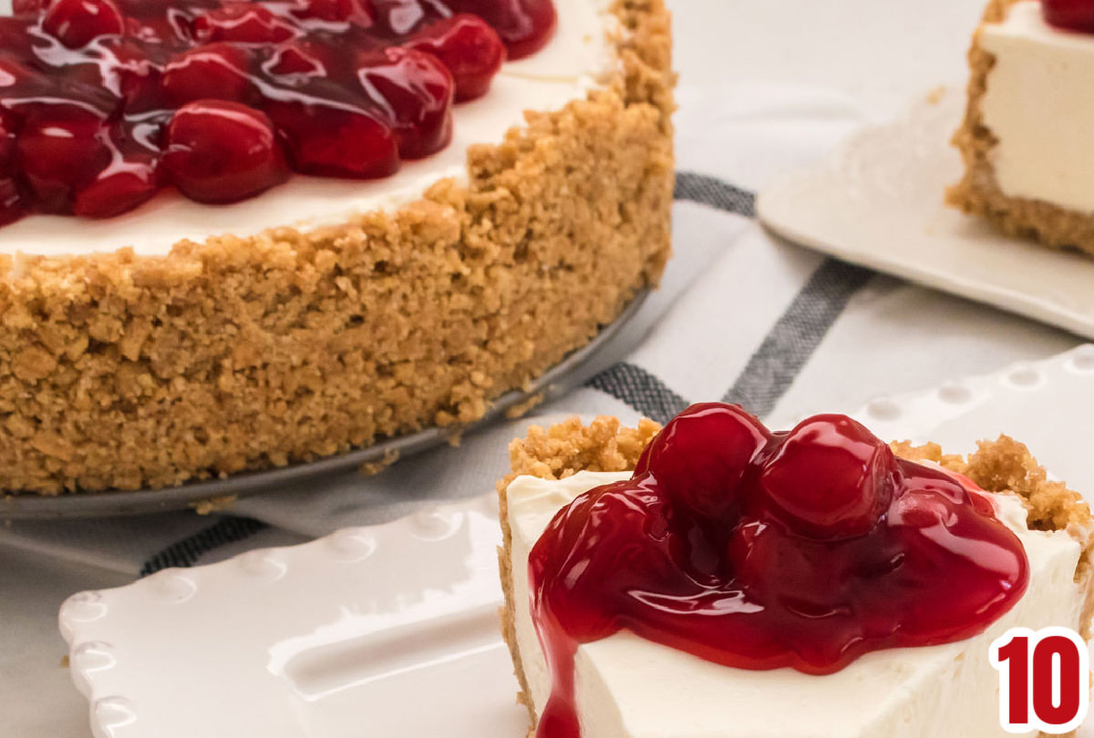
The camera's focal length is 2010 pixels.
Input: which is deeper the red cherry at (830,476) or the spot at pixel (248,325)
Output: The spot at pixel (248,325)
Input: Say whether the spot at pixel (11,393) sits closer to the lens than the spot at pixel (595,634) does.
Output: No
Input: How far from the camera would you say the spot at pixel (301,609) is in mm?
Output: About 340 mm
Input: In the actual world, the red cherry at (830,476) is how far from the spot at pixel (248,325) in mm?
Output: About 127 mm
